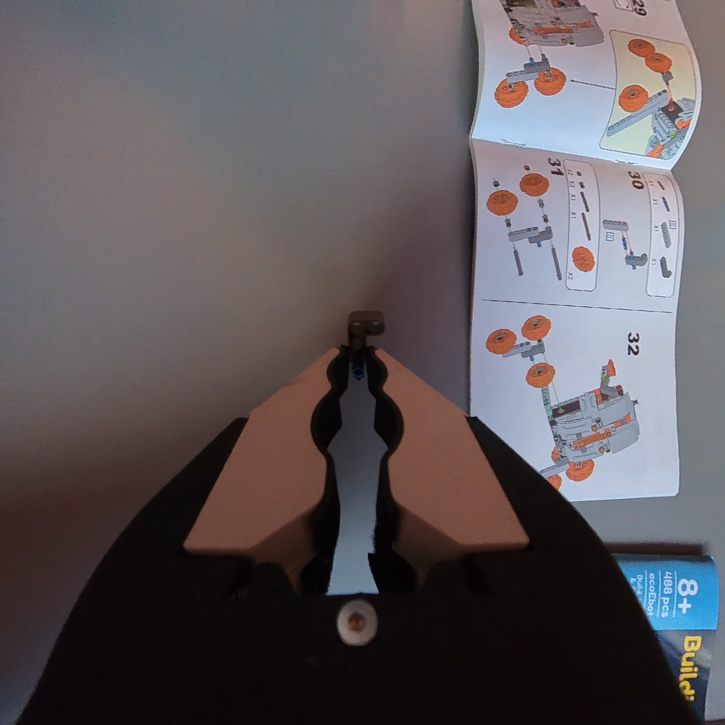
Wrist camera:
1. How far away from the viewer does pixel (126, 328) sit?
146 mm
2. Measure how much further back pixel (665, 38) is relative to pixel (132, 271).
48 mm
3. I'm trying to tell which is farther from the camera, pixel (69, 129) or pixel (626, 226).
Pixel (626, 226)
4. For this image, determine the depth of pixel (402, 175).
175 mm
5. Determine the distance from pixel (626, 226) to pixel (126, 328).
250 mm
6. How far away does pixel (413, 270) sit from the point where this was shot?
172 mm
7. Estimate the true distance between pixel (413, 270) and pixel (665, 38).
192 mm
